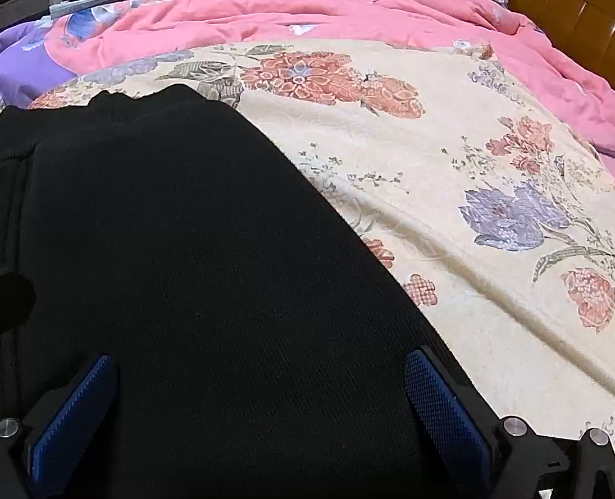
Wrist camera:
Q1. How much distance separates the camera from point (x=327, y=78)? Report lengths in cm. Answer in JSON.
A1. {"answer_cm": 26.2}

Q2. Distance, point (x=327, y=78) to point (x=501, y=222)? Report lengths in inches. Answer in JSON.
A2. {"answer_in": 6.9}

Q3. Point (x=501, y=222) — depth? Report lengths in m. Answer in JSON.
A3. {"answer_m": 0.194}

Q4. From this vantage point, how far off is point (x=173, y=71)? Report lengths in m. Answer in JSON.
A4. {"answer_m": 0.229}

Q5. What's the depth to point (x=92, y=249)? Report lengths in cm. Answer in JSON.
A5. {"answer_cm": 10.9}

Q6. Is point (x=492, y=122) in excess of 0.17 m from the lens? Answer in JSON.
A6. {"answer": true}

